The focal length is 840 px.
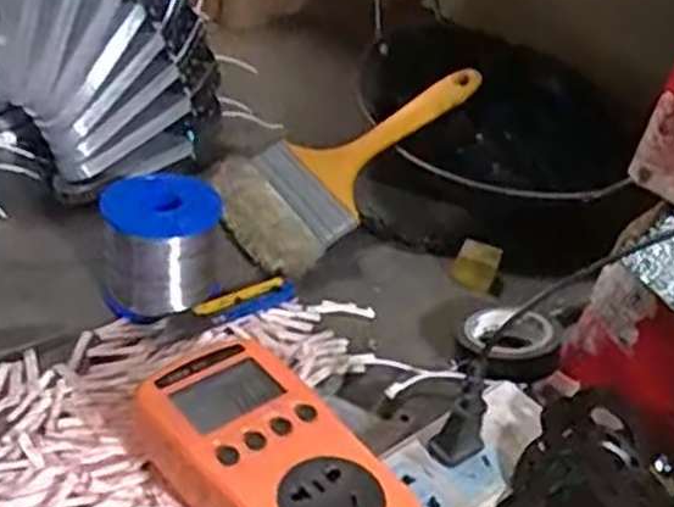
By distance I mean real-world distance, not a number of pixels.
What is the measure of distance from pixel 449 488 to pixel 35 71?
1.173ft

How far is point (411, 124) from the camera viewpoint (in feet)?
1.892

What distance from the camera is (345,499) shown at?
0.329 meters

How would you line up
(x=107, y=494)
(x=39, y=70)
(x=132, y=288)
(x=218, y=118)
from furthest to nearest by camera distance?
1. (x=218, y=118)
2. (x=39, y=70)
3. (x=132, y=288)
4. (x=107, y=494)

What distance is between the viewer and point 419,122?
0.579 metres

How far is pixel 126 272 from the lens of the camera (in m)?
0.475

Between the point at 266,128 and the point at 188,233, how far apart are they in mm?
223

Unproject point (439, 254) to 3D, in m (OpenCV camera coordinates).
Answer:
(0.072, 0.000, 0.586)

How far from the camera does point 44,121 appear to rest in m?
0.538

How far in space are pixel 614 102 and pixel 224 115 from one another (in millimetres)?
345

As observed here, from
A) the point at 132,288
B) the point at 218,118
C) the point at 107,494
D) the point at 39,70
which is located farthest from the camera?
the point at 218,118

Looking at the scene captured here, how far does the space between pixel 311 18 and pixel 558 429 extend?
659mm

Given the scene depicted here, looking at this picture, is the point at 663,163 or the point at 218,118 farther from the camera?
the point at 218,118

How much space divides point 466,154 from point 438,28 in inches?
6.96

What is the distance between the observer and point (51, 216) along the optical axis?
1.829 feet

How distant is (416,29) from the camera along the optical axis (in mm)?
719

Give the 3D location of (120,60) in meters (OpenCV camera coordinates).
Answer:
(-0.142, -0.126, 0.555)

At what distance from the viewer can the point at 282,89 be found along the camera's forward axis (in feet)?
3.232

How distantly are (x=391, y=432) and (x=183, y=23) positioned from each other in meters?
0.325

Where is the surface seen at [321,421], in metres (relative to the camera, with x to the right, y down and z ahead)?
(-0.007, 0.072, 0.361)

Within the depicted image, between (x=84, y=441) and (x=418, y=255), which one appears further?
(x=418, y=255)

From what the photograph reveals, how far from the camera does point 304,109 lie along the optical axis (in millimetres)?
1015

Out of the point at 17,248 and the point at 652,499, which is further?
the point at 17,248
